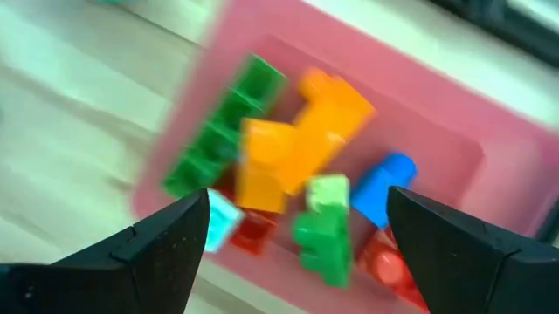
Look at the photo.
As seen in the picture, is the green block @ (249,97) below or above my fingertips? Above
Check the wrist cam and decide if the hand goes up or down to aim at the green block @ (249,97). Up
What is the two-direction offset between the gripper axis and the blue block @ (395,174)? Right: 3.2 inches, then down: 1.5 inches
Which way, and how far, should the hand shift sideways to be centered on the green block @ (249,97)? Left: 1.3 inches
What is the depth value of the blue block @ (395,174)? 8.9 inches
